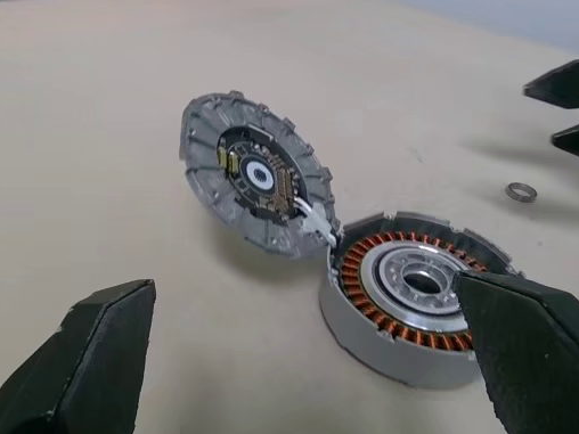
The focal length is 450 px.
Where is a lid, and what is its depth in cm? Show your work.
Pixel: (254, 173)
Opposite edges: (189, 104), (328, 244)
Apparent size = sqrt((328 - 189)^2 + (244 - 104)^2) = 197 px
Physical size: about 8.6 cm
Depth = focal length * physical size / apparent size = 450 * 8.6 / 197 = 19.6 cm
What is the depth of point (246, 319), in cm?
19.6
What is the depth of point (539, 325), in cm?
7.3
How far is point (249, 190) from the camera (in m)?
0.20
